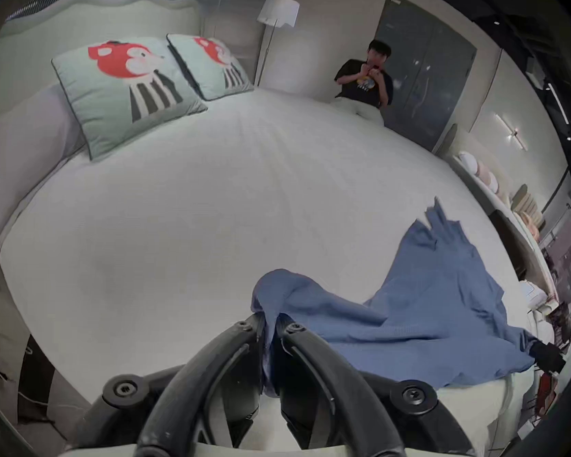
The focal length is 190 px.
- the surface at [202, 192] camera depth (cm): 28.0
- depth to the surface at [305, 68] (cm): 195.6
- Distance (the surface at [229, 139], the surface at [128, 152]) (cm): 23.7
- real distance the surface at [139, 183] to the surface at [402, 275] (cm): 45.0
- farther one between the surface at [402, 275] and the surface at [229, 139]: surface at [229, 139]
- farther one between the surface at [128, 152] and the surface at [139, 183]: surface at [128, 152]
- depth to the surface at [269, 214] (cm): 27.8
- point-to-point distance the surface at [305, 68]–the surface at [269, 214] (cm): 265.7
